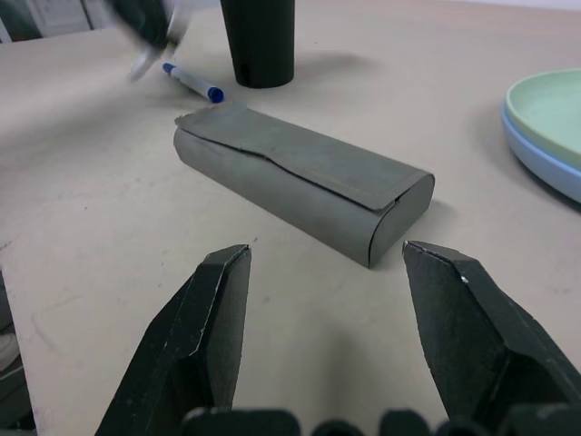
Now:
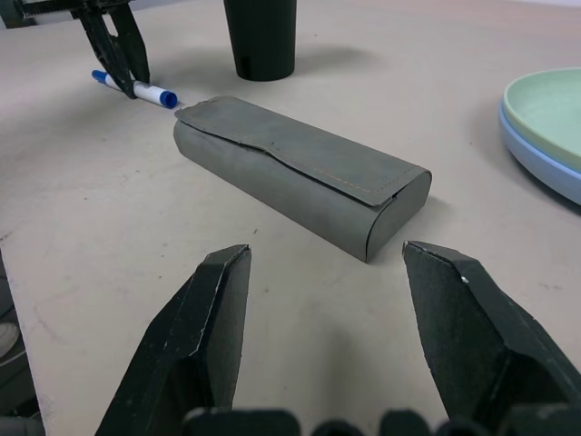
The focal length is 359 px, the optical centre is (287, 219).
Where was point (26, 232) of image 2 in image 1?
[25, 242]
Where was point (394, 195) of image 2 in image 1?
[396, 199]
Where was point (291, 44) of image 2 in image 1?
[291, 51]
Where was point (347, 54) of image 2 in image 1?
[347, 60]
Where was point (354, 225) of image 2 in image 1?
[356, 230]
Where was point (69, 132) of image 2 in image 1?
[70, 141]
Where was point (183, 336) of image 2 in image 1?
on the gripper
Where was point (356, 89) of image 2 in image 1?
[356, 94]
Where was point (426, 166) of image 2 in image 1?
[429, 170]
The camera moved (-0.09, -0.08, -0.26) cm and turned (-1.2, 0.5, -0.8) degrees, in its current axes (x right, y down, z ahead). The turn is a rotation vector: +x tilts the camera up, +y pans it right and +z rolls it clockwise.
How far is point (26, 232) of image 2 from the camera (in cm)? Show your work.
In image 1: (25, 242)
Lens distortion: small
Corrected for the turn = (25, 242) rotated by (1.2, -0.5, 0.8) degrees = (20, 231)
Parallax in x = 20 - 26 = -6 px, too small to triangulate
Estimated depth ≈ 18.5 cm
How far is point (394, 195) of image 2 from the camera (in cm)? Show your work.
In image 1: (396, 199)
Lens distortion: small
Corrected for the turn = (396, 199) rotated by (1.2, -0.5, 0.8) degrees = (393, 193)
Parallax in y = 193 - 195 = -2 px, too small to triangulate
Estimated depth ≈ 15.2 cm
